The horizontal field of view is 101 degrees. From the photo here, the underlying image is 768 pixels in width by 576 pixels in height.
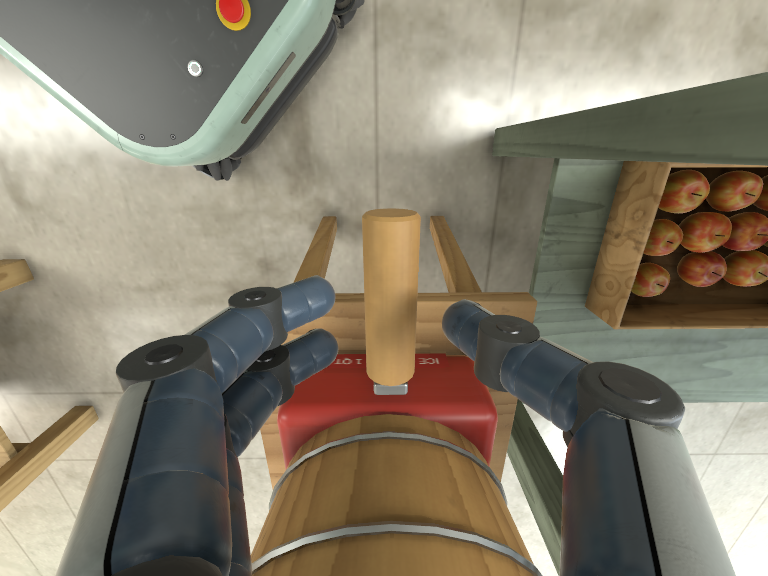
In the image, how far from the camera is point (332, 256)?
86.2cm

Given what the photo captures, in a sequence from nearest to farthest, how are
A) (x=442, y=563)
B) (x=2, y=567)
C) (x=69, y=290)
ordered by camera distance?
(x=442, y=563) → (x=69, y=290) → (x=2, y=567)

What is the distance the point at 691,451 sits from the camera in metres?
1.160

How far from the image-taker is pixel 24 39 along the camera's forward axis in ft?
1.511

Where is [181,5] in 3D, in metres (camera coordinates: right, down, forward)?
(-0.283, -0.395, 0.447)

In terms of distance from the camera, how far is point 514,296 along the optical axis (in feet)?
1.137

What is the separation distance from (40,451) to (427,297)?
1229mm

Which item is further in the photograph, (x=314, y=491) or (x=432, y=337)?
(x=432, y=337)

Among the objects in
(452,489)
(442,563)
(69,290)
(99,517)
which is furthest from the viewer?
(69,290)

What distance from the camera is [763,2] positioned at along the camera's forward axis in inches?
25.85

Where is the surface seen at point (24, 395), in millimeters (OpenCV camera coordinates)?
(-1167, 349, 1038)

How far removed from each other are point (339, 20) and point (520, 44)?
0.383m

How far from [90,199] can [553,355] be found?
108.3cm

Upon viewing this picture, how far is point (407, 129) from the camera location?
0.743m

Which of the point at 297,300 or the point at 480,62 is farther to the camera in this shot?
the point at 480,62

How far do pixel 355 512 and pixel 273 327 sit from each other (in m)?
0.153

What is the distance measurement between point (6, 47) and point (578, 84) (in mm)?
1017

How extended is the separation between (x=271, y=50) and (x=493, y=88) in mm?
485

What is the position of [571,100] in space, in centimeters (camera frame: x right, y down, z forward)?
(42.4, -42.4, 72.3)

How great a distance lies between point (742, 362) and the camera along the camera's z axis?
0.765 metres

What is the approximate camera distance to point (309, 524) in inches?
7.65

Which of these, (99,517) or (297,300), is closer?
(99,517)

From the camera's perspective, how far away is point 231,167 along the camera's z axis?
0.700 m
